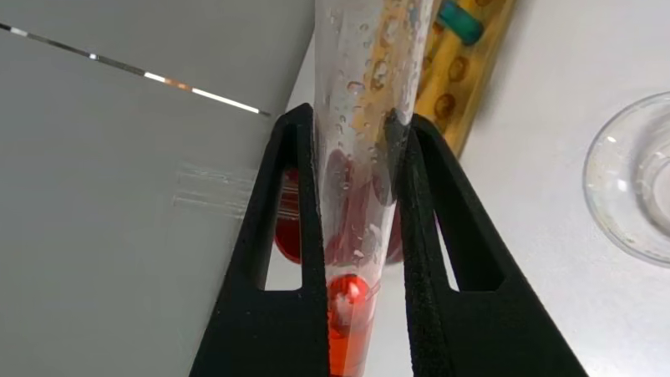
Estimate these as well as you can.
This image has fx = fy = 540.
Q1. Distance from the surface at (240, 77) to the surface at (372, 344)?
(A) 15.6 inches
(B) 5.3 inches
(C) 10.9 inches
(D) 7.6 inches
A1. (C) 10.9 inches

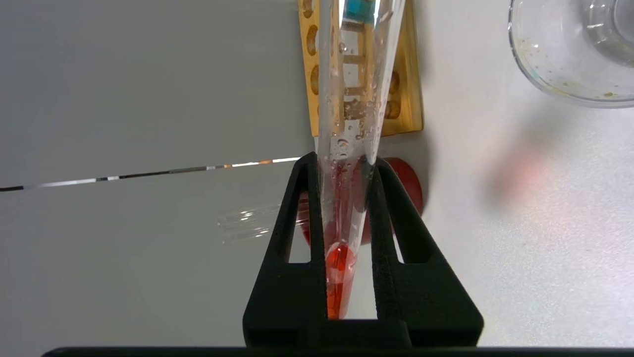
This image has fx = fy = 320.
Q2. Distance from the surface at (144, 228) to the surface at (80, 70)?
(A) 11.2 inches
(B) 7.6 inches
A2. (B) 7.6 inches

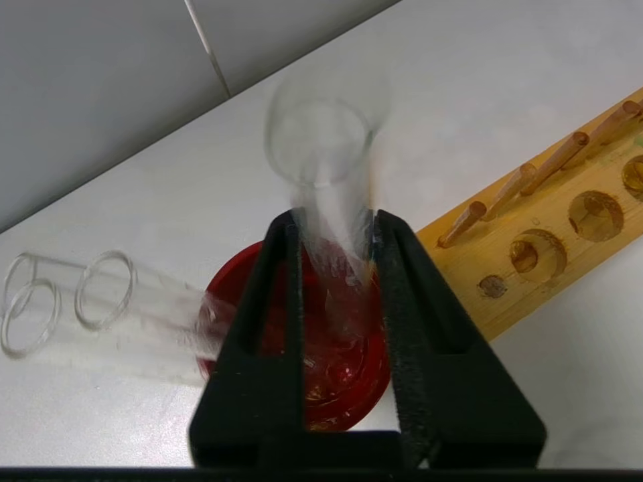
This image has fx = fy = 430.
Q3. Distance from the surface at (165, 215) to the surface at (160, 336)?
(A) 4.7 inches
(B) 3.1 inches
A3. (B) 3.1 inches

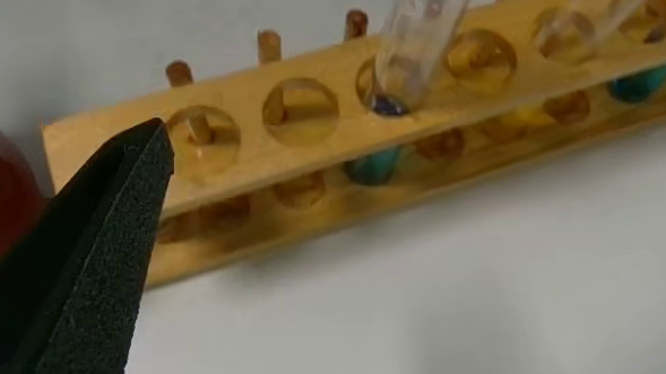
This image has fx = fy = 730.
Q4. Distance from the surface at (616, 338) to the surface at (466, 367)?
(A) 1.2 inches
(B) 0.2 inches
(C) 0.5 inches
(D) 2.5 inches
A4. (D) 2.5 inches

